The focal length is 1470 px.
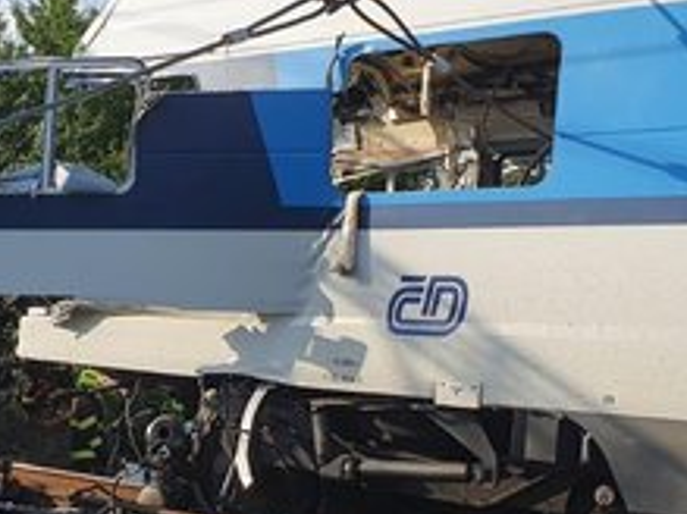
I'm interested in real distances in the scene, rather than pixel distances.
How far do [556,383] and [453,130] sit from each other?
1847 mm

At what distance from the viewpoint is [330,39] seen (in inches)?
287

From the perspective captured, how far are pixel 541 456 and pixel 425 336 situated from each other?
0.71 metres

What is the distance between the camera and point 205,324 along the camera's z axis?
7459 mm

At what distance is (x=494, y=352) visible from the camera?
6386mm

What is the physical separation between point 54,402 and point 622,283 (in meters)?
7.95

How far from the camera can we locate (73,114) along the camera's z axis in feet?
45.5

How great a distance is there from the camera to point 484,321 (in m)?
6.43

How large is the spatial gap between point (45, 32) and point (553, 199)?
43.4 ft

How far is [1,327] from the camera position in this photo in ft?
45.2

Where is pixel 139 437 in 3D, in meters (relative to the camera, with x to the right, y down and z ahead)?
(-1.37, 1.21, 9.78)

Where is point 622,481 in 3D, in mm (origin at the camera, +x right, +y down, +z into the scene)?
(1123, 910, 6116)

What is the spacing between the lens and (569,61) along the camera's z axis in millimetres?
6360

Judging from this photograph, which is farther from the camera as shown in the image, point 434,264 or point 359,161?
point 359,161

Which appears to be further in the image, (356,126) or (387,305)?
(356,126)

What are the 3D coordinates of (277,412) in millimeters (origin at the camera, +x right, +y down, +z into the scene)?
(-333, 779, 7381)

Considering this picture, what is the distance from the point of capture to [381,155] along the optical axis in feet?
25.9

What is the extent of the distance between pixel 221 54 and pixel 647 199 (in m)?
2.68

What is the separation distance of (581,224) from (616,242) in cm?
18

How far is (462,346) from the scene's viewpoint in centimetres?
647
